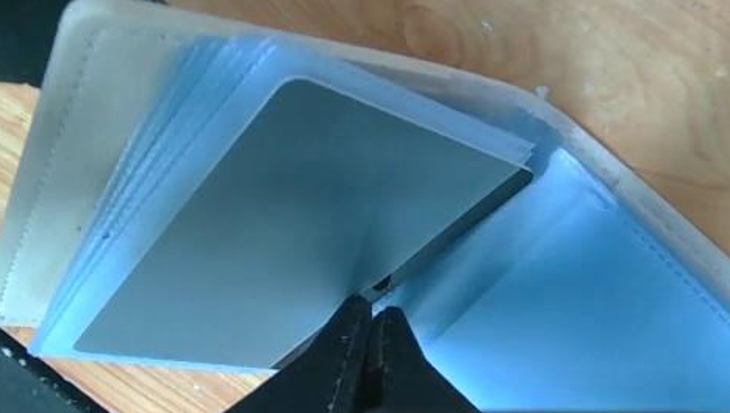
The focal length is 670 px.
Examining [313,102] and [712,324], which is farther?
[712,324]

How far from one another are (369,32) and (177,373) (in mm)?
126

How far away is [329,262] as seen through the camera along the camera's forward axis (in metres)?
0.130

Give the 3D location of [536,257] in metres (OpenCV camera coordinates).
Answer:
(0.035, 0.010, 0.132)

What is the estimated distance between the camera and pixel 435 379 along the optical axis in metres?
0.096

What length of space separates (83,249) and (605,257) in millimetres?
96

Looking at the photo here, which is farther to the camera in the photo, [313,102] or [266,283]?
[266,283]

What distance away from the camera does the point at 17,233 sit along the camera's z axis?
4.57 inches

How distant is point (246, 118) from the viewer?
99 mm

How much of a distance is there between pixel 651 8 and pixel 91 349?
123 millimetres

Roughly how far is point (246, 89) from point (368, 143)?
0.022 m

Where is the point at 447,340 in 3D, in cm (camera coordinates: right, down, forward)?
(1.9, 3.0, 14.7)

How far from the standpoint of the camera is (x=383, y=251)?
0.132 metres

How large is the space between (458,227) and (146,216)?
0.059 metres

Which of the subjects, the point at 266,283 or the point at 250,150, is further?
the point at 266,283

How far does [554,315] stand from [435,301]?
0.026 meters

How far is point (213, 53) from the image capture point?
9.6 centimetres

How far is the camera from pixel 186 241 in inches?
4.57

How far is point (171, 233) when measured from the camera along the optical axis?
0.374 feet

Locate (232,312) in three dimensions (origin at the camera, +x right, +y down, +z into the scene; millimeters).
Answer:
(-26, 21, 135)

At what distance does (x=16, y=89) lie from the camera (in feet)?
0.676
